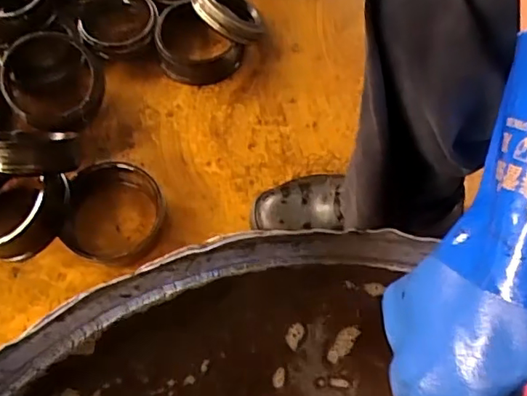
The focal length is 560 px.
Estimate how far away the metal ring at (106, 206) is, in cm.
69.0
